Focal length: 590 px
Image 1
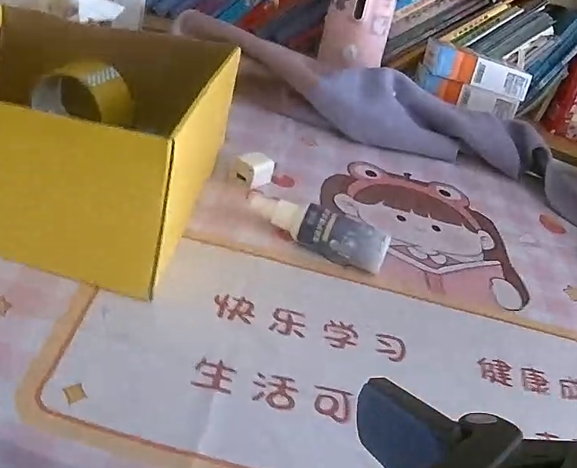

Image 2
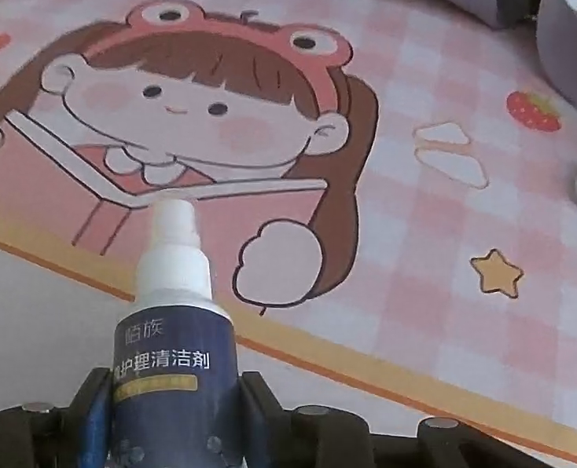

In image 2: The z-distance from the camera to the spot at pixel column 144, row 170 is 25.6 centimeters.
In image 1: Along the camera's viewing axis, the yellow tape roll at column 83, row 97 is 48.3 centimeters out.
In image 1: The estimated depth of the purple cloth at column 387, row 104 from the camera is 66.0 centimeters.
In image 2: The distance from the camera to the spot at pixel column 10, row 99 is 27.8 centimeters.
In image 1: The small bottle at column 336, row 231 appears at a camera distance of 45.0 centimeters.
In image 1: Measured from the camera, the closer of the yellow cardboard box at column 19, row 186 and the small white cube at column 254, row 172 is the yellow cardboard box.
